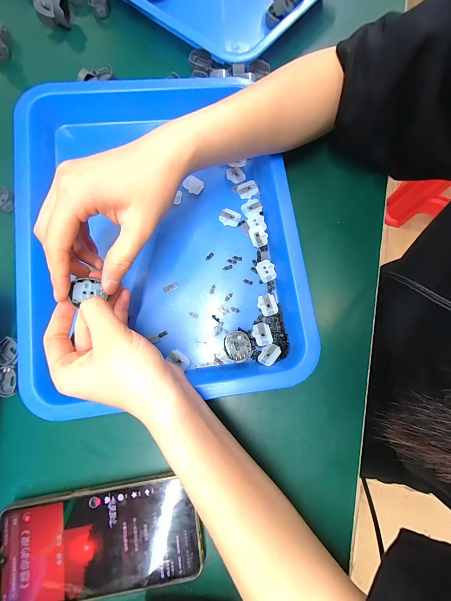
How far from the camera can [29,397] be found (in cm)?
21.8

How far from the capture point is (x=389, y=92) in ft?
0.643

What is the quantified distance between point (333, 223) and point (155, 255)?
0.194m

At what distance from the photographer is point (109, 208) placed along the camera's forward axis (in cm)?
17.4

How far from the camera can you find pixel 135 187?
174 mm

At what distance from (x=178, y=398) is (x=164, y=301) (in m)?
0.110

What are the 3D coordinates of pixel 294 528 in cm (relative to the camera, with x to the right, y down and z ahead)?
(4.9, 16.3, 18.2)

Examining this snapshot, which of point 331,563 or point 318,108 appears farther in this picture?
point 318,108

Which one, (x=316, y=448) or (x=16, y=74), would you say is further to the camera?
(x=16, y=74)

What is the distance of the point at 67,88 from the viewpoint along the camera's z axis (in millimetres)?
262

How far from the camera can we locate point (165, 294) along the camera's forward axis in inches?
10.18

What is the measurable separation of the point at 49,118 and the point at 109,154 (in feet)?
0.552

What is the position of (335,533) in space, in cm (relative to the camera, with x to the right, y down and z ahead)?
(9.0, 19.0, 20.8)

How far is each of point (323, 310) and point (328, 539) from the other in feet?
0.633

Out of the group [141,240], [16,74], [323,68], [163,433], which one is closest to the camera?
[163,433]

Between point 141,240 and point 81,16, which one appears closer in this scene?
point 141,240

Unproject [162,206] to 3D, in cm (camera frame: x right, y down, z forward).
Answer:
(-4.7, -6.9, 18.9)

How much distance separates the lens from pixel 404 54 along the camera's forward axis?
0.583ft

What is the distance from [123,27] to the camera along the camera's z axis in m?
0.353

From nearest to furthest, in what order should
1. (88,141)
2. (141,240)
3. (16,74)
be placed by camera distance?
1. (141,240)
2. (88,141)
3. (16,74)

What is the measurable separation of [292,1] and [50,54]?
1.089 feet

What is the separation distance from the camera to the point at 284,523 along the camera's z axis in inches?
6.91

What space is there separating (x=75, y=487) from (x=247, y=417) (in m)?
0.164
